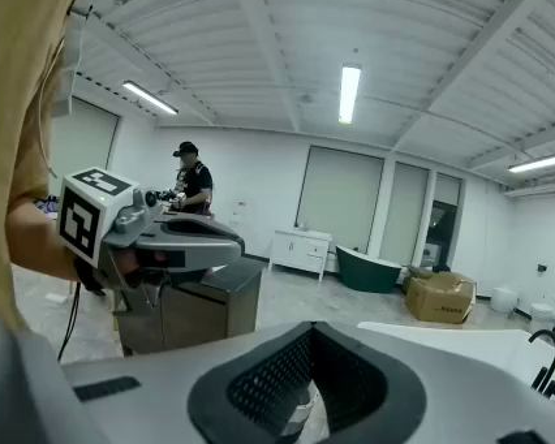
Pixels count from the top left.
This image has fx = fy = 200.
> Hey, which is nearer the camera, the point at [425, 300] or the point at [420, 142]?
the point at [425, 300]
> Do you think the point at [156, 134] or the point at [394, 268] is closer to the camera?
the point at [394, 268]
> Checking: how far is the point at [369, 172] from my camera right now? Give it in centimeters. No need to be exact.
359 centimetres
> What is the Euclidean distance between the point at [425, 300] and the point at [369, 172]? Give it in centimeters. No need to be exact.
258 centimetres
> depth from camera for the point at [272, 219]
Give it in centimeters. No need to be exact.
404 centimetres
